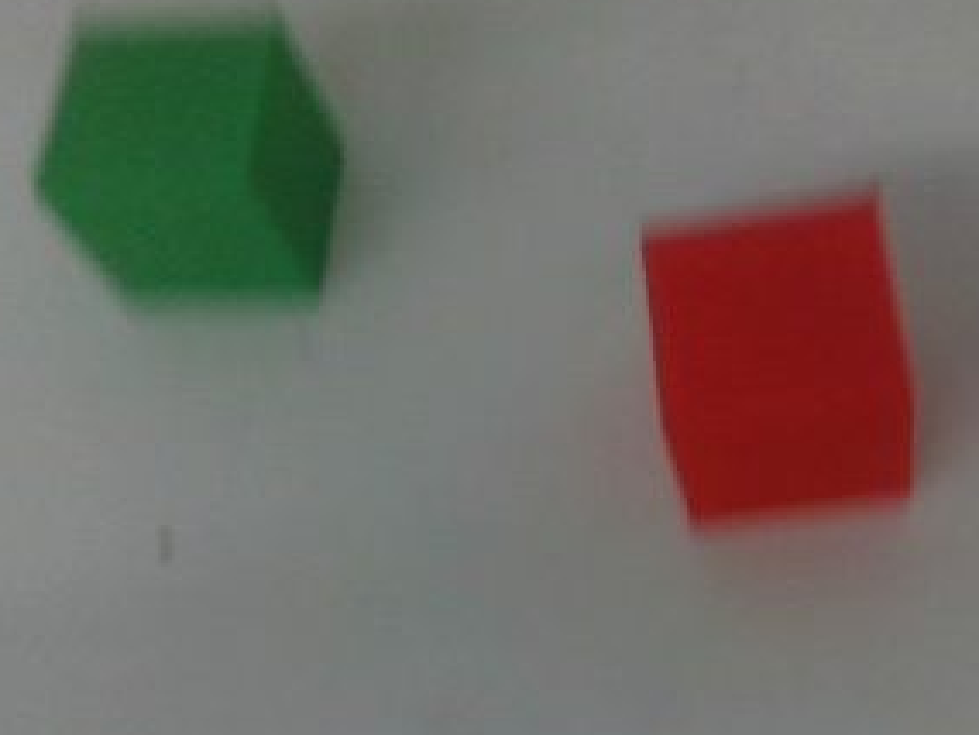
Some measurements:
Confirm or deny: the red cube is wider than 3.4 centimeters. yes
